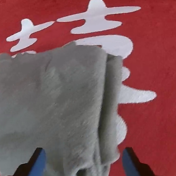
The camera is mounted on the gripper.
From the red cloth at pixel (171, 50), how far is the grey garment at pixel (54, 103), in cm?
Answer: 20.4 centimetres
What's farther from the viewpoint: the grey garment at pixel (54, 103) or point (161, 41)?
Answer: point (161, 41)
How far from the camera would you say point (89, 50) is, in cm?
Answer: 21.6 centimetres
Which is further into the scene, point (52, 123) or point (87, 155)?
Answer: point (52, 123)
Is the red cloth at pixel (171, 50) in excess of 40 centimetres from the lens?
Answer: no
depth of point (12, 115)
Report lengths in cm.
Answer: 20.3 centimetres
